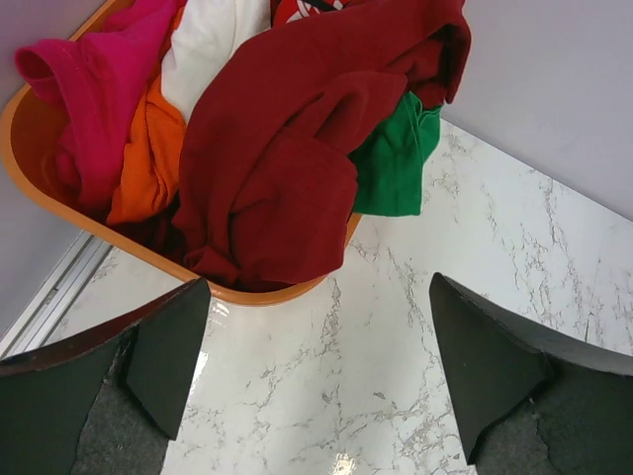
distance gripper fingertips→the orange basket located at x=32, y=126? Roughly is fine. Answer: Approximately 28 cm.
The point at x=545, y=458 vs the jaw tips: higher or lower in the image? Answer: Lower.
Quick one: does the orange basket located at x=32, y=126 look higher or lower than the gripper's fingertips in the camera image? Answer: Higher.
